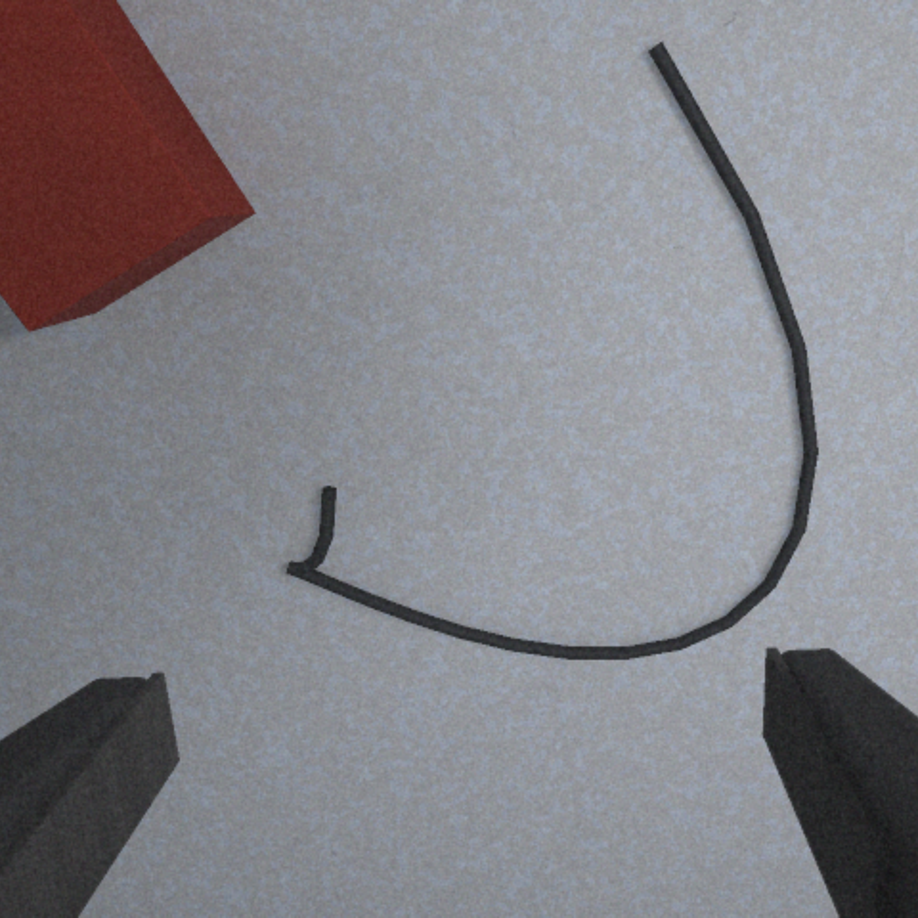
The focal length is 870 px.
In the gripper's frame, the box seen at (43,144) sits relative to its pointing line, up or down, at 7 cm up.
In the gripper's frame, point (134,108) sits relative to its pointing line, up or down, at 8 cm up.
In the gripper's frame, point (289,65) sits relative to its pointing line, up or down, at 10 cm up.
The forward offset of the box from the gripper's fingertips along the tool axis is 20 cm.
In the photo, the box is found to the left of the gripper.
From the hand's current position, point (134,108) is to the left.
